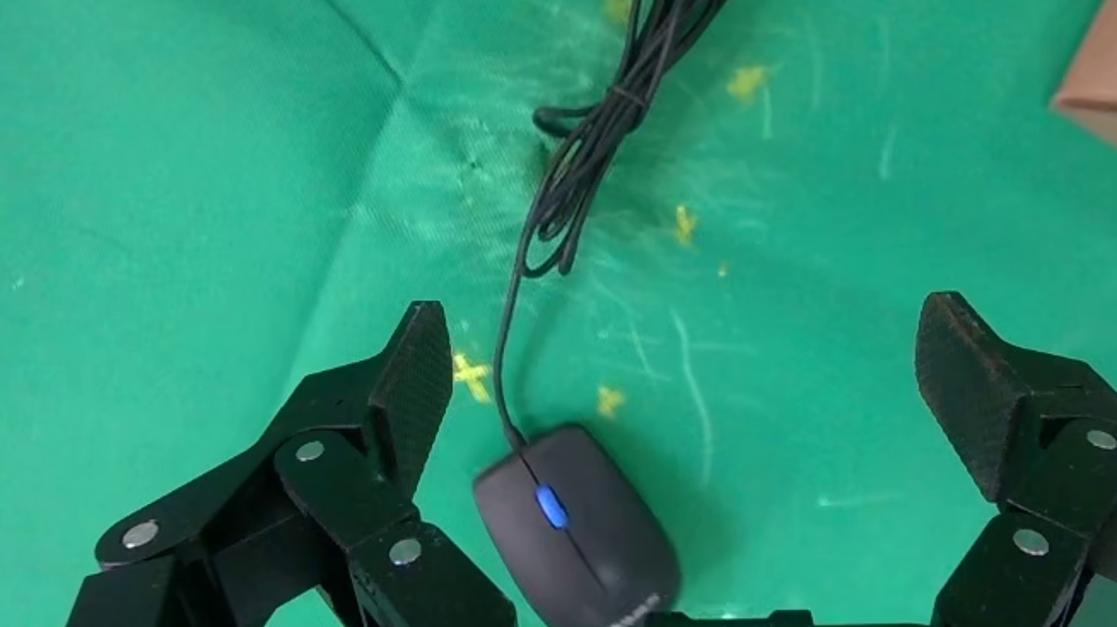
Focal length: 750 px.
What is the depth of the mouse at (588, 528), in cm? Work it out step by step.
Real size ≈ 6.1 cm
Edge pixels: (514, 578), (639, 495)
Size in pixels = √((639 - 514)² + (578 - 495)²) = 150 px
Distance = focal length × real size / size in pixels = 750 × 6.1 / 150 = 30.5 cm
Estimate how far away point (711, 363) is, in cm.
31.7
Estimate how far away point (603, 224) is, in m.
0.29
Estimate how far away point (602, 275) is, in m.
0.29
